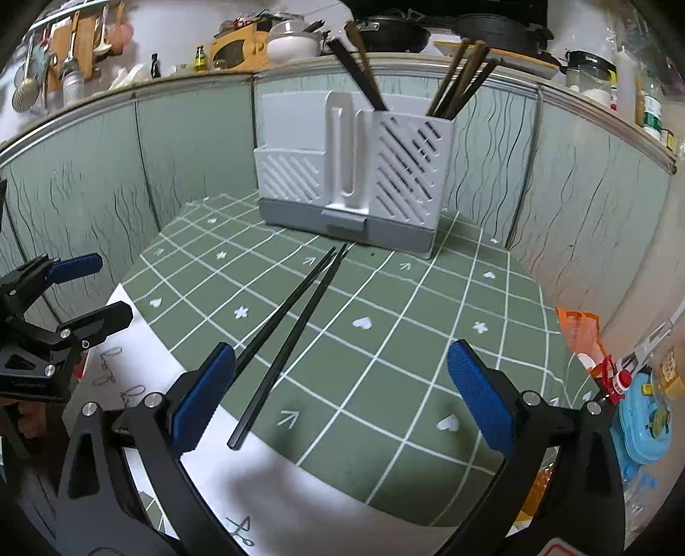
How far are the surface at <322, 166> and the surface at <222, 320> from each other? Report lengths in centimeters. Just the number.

19.6

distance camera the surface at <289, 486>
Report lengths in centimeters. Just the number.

11.4

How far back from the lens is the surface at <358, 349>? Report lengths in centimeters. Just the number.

19.9

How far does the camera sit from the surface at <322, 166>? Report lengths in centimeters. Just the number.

28.3

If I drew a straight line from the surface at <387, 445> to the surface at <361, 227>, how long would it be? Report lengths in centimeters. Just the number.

22.5

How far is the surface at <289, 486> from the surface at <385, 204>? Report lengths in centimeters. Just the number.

27.6

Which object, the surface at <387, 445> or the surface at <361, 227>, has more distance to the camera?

surface at <361, 227>

